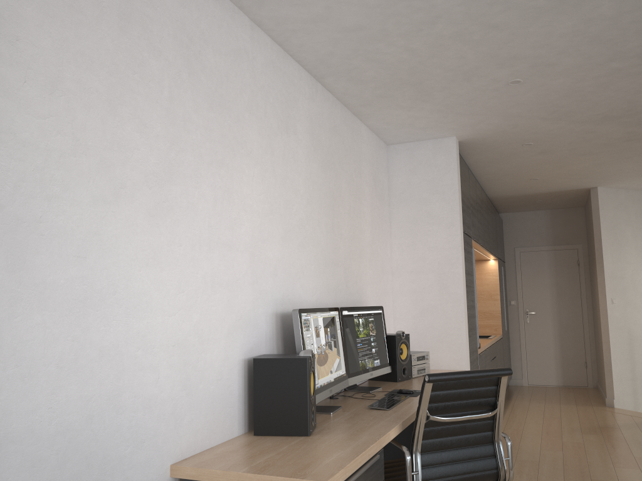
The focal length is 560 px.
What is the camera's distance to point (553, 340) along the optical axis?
8445 mm

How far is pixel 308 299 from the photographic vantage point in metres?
3.15

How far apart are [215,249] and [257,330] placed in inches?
19.7

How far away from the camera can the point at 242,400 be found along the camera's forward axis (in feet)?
8.00

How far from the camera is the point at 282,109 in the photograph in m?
3.00

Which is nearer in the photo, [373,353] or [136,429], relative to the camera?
[136,429]

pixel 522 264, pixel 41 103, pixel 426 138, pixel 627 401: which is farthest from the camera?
pixel 522 264

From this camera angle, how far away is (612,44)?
3075 millimetres

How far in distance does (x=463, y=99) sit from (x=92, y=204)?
2.88m

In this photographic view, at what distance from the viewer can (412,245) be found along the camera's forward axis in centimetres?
477

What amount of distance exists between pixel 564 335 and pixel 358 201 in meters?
5.75

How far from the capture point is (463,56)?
3.18 meters

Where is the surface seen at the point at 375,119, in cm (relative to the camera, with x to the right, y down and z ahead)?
(41, -93, 424)

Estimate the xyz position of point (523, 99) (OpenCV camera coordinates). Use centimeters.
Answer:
(142, -99, 390)

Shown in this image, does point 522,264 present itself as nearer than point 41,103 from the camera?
No

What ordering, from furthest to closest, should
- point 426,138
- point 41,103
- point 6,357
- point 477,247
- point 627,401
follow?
point 627,401
point 477,247
point 426,138
point 41,103
point 6,357

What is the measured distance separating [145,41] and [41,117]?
0.59 metres

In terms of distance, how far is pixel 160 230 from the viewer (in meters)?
2.00

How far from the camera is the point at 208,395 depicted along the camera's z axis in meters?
2.20

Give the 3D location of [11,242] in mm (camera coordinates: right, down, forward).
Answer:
(-802, 6, 1441)

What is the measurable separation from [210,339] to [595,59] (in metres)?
2.73

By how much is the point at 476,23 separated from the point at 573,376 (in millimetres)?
6982

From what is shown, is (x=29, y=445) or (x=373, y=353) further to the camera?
(x=373, y=353)
